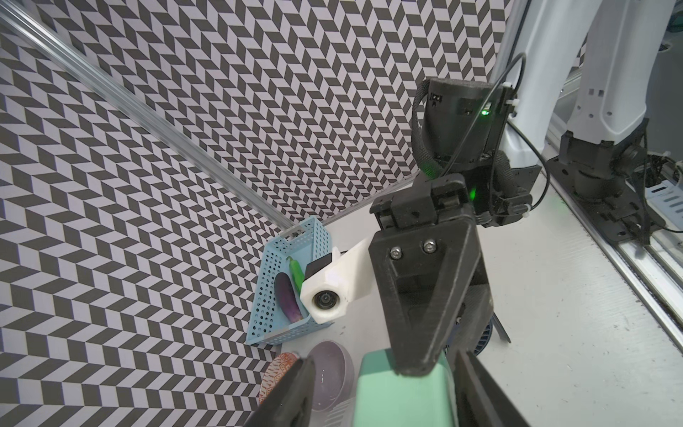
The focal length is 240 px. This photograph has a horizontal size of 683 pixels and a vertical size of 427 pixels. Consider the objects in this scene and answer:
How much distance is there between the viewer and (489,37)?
48.3cm

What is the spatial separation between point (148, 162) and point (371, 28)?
0.543 m

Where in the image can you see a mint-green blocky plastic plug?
[402,395]

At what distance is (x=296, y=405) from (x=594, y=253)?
49.1cm

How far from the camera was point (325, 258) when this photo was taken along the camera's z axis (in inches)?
7.89

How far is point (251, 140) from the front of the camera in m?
0.616

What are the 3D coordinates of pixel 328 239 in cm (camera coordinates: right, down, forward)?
(-8.4, 4.0, 70.2)

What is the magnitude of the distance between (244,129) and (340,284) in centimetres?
56.4

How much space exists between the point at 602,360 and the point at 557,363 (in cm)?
5.0

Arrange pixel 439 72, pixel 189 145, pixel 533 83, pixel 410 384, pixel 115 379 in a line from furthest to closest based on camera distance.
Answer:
pixel 189 145
pixel 439 72
pixel 115 379
pixel 533 83
pixel 410 384

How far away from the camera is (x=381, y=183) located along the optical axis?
0.745 metres

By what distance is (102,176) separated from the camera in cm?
44.6

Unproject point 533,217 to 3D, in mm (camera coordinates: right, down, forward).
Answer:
(327, -14, 445)

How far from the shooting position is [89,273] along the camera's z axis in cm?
39.1

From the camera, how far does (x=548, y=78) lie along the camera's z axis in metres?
0.209

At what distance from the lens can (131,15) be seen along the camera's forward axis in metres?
0.422

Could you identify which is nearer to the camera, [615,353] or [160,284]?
[615,353]

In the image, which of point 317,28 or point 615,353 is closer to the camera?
point 615,353
